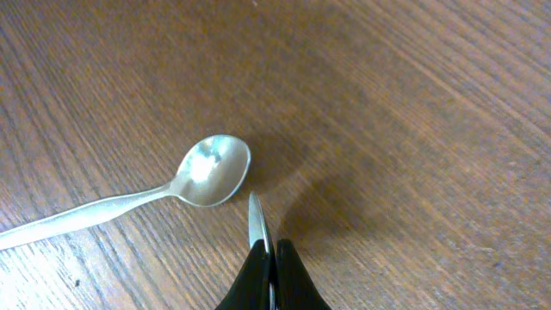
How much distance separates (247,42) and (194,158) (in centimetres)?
6.1

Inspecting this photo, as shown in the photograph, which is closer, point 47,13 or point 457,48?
point 457,48

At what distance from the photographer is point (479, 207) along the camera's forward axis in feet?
0.366

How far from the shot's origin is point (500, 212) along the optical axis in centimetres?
11.0

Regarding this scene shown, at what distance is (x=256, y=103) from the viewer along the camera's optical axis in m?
0.127

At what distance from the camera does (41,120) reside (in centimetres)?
13.4

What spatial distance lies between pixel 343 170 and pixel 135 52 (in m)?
0.115

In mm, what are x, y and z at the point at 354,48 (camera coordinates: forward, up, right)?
(128, 49, 36)

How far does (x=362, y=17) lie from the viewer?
0.131m

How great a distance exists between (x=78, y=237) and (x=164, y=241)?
0.039 metres

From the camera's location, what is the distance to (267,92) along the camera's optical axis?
0.128 metres

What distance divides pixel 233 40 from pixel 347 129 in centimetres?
6.9

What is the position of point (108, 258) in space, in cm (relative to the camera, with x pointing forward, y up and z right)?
(11.9, -4.4, -7.2)

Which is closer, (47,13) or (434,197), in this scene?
(434,197)

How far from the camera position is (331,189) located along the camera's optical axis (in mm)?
117

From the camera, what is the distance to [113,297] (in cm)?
11.6

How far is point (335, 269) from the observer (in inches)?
4.39

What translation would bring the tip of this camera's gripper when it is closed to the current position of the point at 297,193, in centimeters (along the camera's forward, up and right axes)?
(2.3, 1.8, 1.0)

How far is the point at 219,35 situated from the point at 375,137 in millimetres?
88

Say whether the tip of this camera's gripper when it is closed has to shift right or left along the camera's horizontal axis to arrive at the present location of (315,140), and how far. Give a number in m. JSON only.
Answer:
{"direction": "right", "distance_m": 0.018}

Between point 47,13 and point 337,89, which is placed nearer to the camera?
point 337,89

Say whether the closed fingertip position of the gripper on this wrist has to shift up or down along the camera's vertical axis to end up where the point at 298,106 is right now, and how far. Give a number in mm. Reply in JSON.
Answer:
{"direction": "up", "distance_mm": 56}

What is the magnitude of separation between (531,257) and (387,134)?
7.1 cm

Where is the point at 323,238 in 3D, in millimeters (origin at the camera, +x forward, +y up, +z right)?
(114, -34, 19)

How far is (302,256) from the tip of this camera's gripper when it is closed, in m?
0.023
